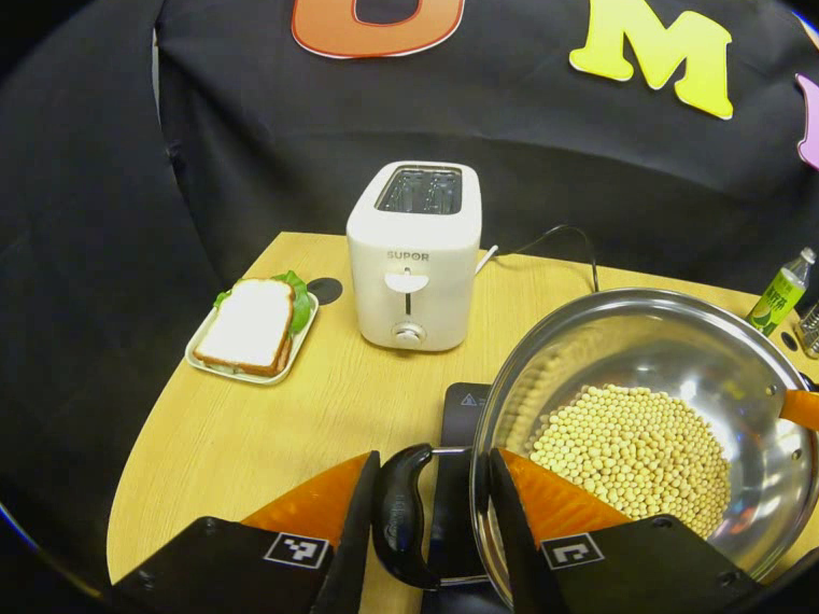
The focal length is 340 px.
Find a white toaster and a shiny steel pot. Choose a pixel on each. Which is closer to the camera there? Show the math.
White toaster: at (414, 253), depth ≈ 27.0 cm
Shiny steel pot: at (652, 423), depth ≈ 20.5 cm
Comparison: 20.5 < 27.0
Closer to the camera: shiny steel pot
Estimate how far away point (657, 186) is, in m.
0.519
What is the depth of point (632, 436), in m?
0.198
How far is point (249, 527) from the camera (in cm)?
6.5
